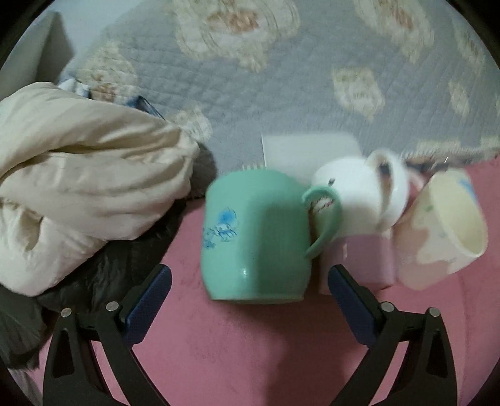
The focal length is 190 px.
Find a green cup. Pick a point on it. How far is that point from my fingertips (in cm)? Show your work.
Where the fingertips would meet: pixel (251, 263), depth ≈ 12.9 cm
Green cup: pixel (257, 251), depth ≈ 11.5 cm
Forward = object depth − fingertip depth = 11.5 − 12.9 = -1.4 cm
Right of the fingertips ≈ 0.4 cm
Down from the fingertips ≈ -1.2 cm
Total distance = √(forward² + right² + down²) = √((-1.4)² + 0.4² + (-1.2)²) = 1.9 cm
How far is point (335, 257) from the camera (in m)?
0.127
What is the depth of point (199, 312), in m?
0.169
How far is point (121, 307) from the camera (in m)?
0.063
